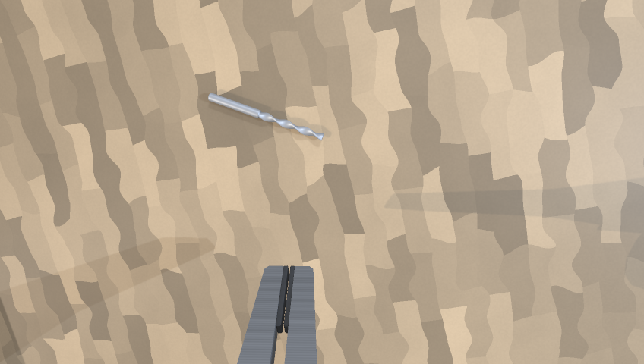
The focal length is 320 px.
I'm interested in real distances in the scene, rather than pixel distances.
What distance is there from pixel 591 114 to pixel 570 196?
31 millimetres

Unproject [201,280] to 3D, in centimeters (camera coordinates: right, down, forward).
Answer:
(-5.5, 4.4, 14.4)

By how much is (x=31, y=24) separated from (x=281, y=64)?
10.7cm

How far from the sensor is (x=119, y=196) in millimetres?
141

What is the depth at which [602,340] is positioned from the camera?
129 mm

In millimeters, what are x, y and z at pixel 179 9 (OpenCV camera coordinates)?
(-56, -68, 125)

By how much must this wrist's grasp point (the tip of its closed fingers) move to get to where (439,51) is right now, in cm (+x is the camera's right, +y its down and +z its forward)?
(5.5, -7.8, 1.1)

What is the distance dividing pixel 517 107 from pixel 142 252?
0.548ft

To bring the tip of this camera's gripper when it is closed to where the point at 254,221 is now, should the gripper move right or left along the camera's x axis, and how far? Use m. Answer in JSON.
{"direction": "left", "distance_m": 0.018}

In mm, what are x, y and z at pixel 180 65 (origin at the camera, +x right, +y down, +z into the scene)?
(-57, -47, 129)

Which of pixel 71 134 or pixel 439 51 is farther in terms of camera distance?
pixel 71 134

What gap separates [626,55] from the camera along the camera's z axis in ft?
0.367

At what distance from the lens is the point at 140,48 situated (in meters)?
0.129

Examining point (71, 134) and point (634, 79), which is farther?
point (71, 134)

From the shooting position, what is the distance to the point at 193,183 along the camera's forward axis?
136 mm

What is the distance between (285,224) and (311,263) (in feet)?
0.066

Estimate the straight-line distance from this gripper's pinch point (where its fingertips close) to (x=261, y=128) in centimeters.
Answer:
5.8

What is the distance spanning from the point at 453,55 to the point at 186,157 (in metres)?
0.113

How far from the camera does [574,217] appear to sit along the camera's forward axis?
4.82 inches

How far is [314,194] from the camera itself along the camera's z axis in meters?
0.132

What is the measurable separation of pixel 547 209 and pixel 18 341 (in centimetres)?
25.3

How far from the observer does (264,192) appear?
134 mm

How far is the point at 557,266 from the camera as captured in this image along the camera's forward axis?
4.97 inches
